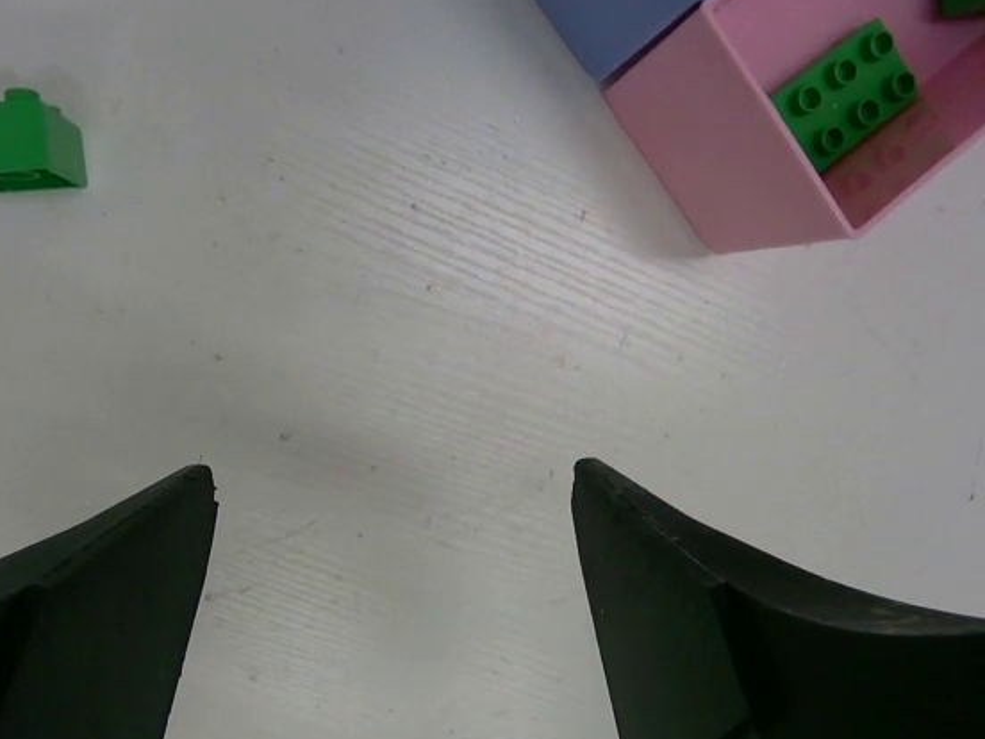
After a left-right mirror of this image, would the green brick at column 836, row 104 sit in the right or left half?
left

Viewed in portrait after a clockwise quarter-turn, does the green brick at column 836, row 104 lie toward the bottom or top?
bottom

